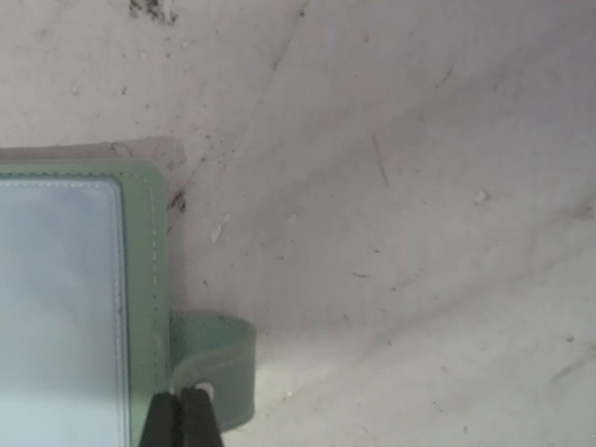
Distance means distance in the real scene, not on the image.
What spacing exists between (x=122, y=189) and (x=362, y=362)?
0.084 metres

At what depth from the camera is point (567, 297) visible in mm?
153

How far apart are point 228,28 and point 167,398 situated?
84mm

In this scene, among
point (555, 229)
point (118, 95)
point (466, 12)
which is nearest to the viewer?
point (118, 95)

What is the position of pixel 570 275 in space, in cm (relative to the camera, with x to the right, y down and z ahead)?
(7.4, 1.2, 15.2)

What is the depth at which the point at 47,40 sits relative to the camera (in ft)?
0.309

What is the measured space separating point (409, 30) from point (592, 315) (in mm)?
95

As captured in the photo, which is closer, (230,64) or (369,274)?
(230,64)

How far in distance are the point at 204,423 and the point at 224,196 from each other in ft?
0.176

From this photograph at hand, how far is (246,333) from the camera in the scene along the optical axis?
0.128 metres

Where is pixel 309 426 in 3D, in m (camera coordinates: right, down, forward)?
(0.001, 0.056, 0.141)

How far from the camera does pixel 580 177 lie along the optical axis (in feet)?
0.478

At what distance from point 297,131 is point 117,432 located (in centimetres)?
9.6

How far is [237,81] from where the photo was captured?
0.111 m

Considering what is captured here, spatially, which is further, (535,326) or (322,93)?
(535,326)

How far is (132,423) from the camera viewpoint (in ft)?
0.404

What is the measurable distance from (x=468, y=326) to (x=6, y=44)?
5.87 inches

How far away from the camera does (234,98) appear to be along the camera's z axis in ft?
0.368

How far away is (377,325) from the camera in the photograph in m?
0.139

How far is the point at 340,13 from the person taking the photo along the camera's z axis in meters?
0.115

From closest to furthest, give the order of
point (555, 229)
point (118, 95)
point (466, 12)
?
point (118, 95) → point (466, 12) → point (555, 229)

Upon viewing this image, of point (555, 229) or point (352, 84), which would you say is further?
point (555, 229)

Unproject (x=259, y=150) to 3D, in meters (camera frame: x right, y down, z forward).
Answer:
(-0.011, -0.019, 0.117)
